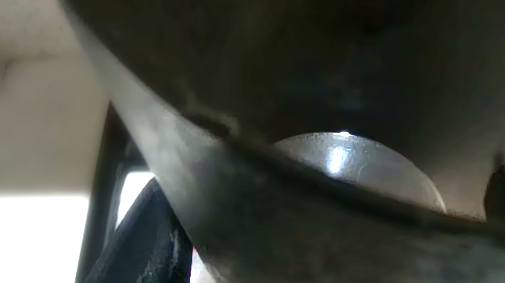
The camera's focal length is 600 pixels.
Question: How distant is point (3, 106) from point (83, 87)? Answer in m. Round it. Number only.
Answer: 0.04

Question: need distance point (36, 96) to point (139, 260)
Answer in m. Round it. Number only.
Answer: 0.22

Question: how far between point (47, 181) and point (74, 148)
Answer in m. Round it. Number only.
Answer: 0.02

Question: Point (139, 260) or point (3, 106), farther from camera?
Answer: point (3, 106)

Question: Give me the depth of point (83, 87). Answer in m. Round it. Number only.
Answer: 0.30

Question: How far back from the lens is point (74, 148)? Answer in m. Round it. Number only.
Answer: 0.28

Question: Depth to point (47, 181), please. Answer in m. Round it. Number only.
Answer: 0.28

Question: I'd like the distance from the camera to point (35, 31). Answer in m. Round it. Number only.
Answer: 0.30

